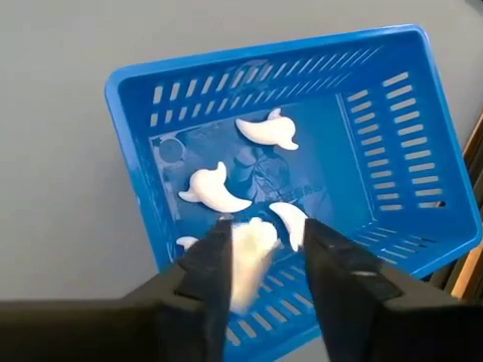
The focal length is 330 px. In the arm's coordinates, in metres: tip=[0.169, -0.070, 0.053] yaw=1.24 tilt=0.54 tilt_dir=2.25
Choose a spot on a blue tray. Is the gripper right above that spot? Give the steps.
Blue tray: pixel (270, 55)
Going straight down, the gripper lands at: (218, 225)
Offset right in the image ≈ 0.006 m
Offset up in the image ≈ 0.069 m
Image right, in the arm's axes = (cos(yaw), sin(yaw)) = (cos(1.24), sin(1.24)) = (0.325, 0.946)
Image up, in the arm's axes = (-sin(yaw), cos(yaw)) = (-0.946, 0.325)
Move = offset right * image right + offset up * image up = 0.006 * (0.325, 0.946) + 0.069 * (-0.946, 0.325) = (-0.063, 0.028) m
Goal = tip + move = (0.169, -0.070) + (-0.063, 0.028) = (0.106, -0.042) m
Length of the move = sqrt((-0.063)^2 + 0.028^2) = 0.069 m
Lined up (within 0.02 m)? 0.069 >= 0.02, so no
